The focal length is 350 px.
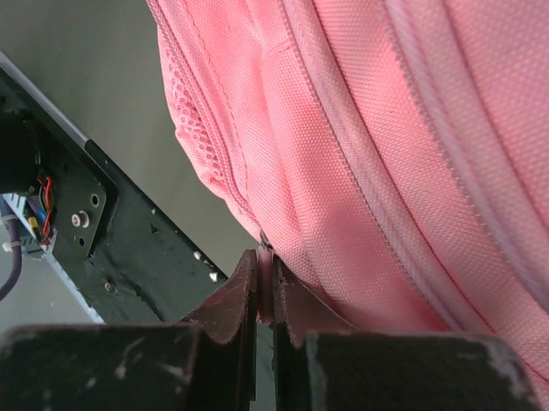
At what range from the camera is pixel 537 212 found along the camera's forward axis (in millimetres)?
87

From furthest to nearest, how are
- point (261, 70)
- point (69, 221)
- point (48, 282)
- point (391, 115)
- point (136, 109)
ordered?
point (48, 282)
point (69, 221)
point (136, 109)
point (261, 70)
point (391, 115)

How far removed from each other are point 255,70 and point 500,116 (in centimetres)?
8.2

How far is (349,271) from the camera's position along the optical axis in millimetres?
113

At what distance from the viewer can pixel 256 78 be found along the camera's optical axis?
0.426ft

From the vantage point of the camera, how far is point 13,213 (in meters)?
0.336

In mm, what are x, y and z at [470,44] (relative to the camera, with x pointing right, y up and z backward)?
(51, 42, -89)

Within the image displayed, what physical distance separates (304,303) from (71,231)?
0.247m

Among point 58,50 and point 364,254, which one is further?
point 58,50

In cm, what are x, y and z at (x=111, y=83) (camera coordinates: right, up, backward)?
(-11.1, 8.3, -23.5)

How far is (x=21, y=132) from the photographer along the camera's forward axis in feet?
0.844

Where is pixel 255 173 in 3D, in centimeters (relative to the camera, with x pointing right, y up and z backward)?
(-0.7, 1.2, -12.9)

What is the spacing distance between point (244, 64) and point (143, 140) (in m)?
0.120

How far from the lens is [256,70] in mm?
130

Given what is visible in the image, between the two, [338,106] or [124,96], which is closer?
[338,106]

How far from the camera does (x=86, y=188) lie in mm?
250

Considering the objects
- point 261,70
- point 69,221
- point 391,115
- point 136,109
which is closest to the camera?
point 391,115

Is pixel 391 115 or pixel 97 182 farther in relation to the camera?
pixel 97 182

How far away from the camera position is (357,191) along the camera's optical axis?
0.365 ft

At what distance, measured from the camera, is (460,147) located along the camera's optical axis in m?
0.093

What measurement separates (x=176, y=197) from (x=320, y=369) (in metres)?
0.199
